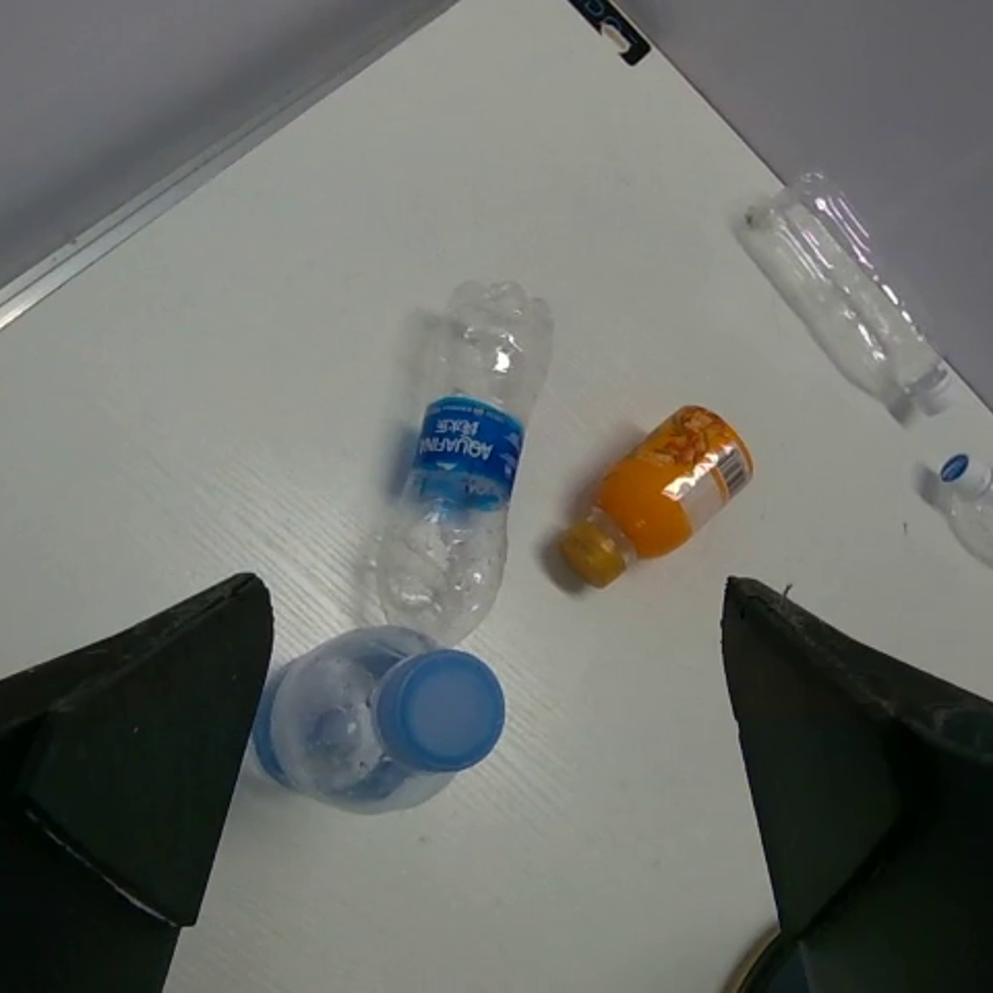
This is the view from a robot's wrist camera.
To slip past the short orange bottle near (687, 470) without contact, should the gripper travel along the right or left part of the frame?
Left

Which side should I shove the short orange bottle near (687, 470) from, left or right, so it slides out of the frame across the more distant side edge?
Right

